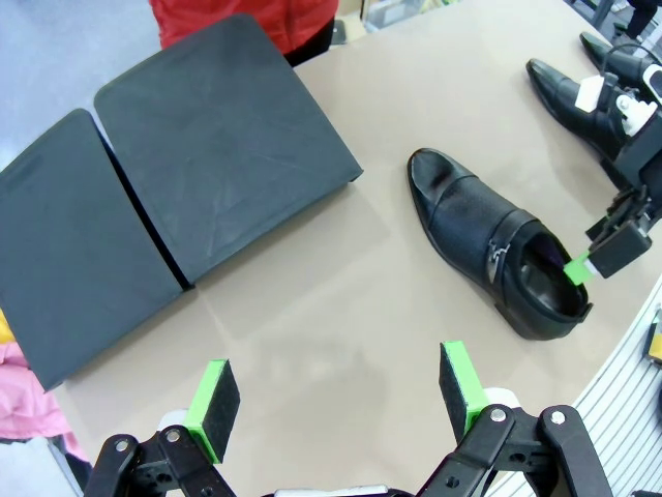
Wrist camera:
Given 400 centimetres, is pixel x=122, y=70 nearer the camera than that?
yes
Which of these is closer to the viewer: the stand near x=156, y=176 or pixel x=647, y=323?
the stand near x=156, y=176
Compute the depth of pixel x=569, y=84 in camera coordinates.
approx. 46 centimetres
Who is nearer to the camera, pixel x=244, y=93 or pixel x=543, y=67?
pixel x=244, y=93
does pixel x=211, y=170 sit further than 80 centimetres away from the lens
no
Find the distance between pixel x=186, y=64 and the camera.
approx. 36 centimetres
